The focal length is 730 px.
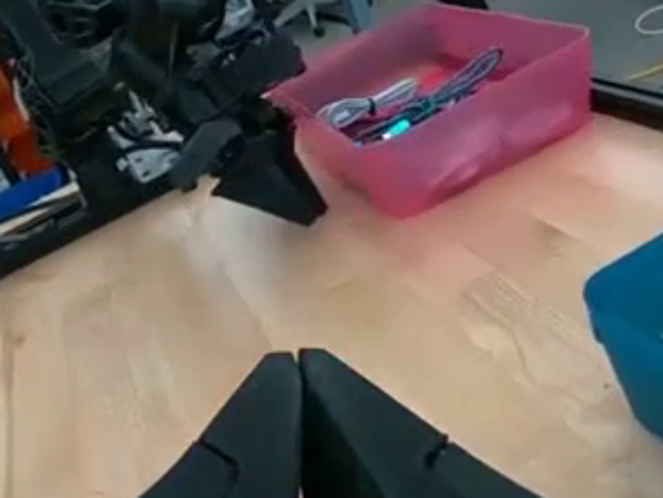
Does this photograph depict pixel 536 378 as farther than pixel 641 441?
Yes

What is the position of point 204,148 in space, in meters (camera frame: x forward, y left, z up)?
(0.499, 0.089, 0.070)

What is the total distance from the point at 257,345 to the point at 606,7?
9.921 ft

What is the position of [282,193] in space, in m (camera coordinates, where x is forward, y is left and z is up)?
(0.556, 0.039, 0.043)

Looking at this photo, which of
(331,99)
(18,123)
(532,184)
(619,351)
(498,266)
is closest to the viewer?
(619,351)

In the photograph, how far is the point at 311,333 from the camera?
46.8cm

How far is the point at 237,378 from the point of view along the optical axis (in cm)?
45.2

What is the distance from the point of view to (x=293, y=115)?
659mm

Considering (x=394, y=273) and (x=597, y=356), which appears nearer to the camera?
(x=597, y=356)

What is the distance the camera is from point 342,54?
75.3 cm

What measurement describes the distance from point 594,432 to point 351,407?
0.945 feet

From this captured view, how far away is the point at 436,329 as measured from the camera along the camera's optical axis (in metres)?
0.433

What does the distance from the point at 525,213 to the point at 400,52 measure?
0.318m

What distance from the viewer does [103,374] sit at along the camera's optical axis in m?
0.504

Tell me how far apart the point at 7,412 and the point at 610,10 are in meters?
3.076

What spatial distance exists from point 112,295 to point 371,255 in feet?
0.752

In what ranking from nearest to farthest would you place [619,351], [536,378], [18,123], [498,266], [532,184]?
[619,351]
[536,378]
[498,266]
[532,184]
[18,123]

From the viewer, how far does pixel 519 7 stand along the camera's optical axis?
11.325 ft

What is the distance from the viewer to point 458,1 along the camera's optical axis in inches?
30.84

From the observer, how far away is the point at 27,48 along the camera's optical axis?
627mm

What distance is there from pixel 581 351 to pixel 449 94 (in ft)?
0.934

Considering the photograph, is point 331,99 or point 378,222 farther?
point 331,99

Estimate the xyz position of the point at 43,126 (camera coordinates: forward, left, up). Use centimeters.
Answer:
(67.2, 27.9, 11.9)
